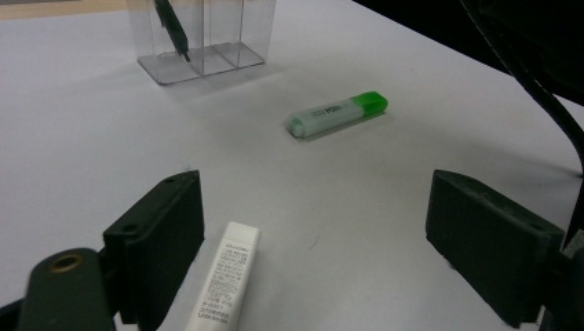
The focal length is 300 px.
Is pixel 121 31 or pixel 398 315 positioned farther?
pixel 121 31

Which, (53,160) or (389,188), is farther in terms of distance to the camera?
(389,188)

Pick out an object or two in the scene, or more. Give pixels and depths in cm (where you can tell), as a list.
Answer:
- white tube (226, 276): 14.3 cm
- dark pen (171, 28): 24.5 cm
- clear holder (203, 37)
- green-capped highlighter (336, 115): 27.5 cm

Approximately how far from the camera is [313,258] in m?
0.182

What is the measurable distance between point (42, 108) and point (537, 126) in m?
0.518

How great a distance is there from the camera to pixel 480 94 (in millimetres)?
402

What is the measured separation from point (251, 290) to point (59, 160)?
153 mm

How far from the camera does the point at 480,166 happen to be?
0.935ft

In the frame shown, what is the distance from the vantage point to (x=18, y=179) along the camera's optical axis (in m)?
0.180

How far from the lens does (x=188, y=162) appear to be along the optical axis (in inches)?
8.53

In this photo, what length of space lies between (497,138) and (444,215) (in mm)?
304

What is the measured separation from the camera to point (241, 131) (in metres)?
0.252

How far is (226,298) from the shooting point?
0.136m

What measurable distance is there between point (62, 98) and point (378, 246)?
0.875 ft

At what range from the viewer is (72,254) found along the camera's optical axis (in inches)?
2.47

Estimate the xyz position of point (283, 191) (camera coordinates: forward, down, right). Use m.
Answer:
(0.216, 0.018, -0.006)

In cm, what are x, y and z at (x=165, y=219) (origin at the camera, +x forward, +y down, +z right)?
(7.2, 1.3, -3.1)

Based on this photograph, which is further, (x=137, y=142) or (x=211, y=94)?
(x=211, y=94)
